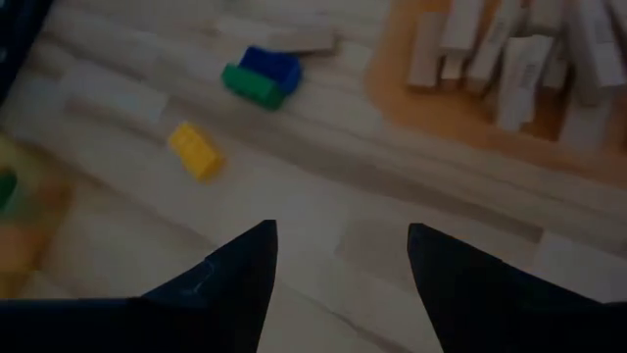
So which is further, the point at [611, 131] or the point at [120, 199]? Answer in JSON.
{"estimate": "point at [120, 199]"}
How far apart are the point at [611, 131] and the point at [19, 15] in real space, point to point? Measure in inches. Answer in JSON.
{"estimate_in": 30.5}
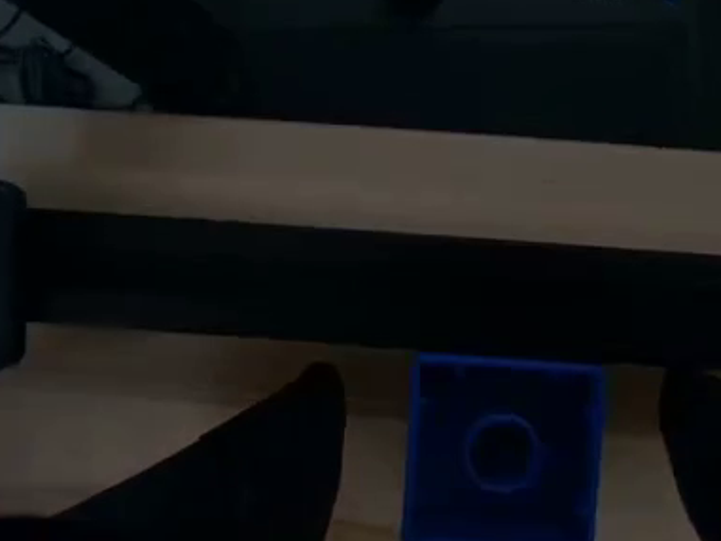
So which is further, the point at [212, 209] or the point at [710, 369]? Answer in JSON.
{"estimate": "point at [212, 209]"}
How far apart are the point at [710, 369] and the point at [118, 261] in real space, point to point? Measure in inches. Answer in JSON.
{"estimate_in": 4.2}
